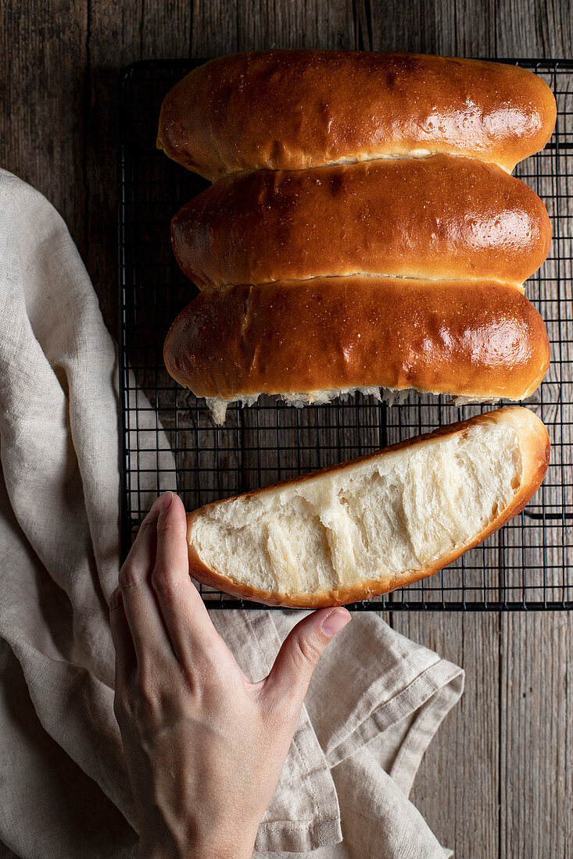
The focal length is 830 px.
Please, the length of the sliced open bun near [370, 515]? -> ~174 millimetres
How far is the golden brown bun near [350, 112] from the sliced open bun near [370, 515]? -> ~183 millimetres
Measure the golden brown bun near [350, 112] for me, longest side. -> ~179 millimetres
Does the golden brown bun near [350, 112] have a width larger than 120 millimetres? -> No
